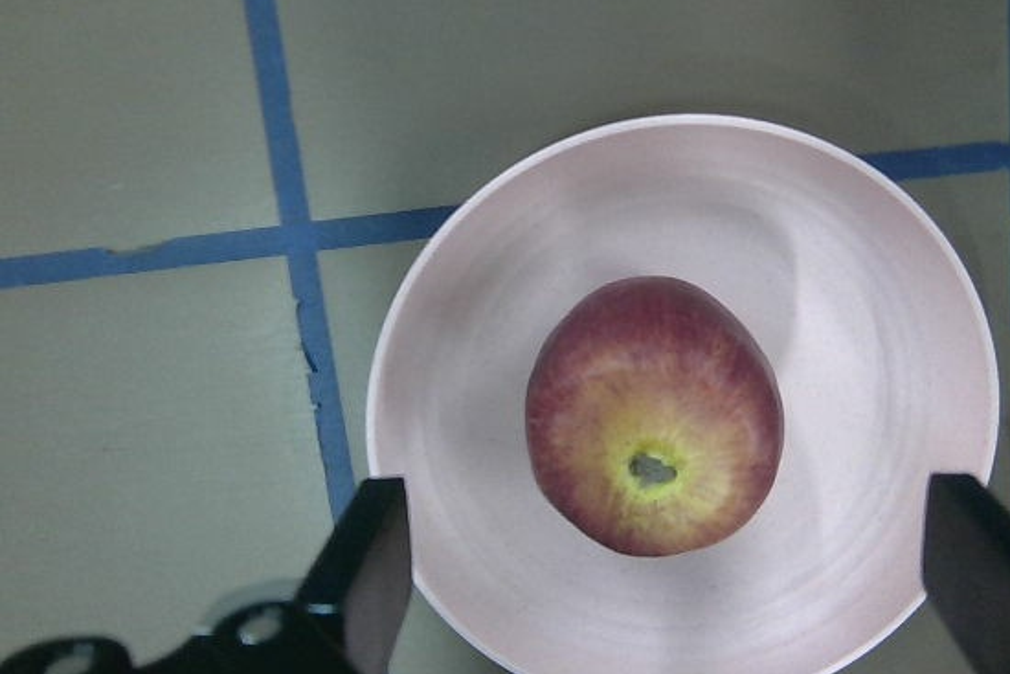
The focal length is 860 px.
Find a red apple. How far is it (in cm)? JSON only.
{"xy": [654, 412], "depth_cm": 21.6}
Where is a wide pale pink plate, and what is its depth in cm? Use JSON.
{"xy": [854, 294], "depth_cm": 27.6}
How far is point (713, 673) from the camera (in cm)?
29.5
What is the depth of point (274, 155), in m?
0.27
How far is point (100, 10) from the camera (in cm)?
25.9
